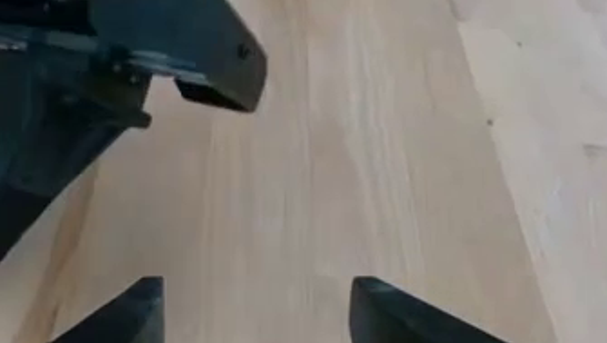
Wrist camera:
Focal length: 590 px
Does the spot at 17,137 sit beyond the 20 cm mark from the camera?
A. No
B. Yes
A. No
What's the distance between the spot at 296,176 and the spot at 502,289?
A. 9.5 cm
B. 19.0 cm
C. 38.2 cm
A. 9.5 cm
Camera distance of the spot at 91,180?
A. 23.6 cm
B. 38.5 cm
C. 62.7 cm
A. 23.6 cm
Guess how far the spot at 484,180 is from the lens.
A. 29.2 cm
B. 113.9 cm
C. 45.9 cm
D. 72.3 cm
A. 29.2 cm
What distance is the spot at 439,240 from the camera at?
A. 26.0 cm
B. 38.9 cm
A. 26.0 cm
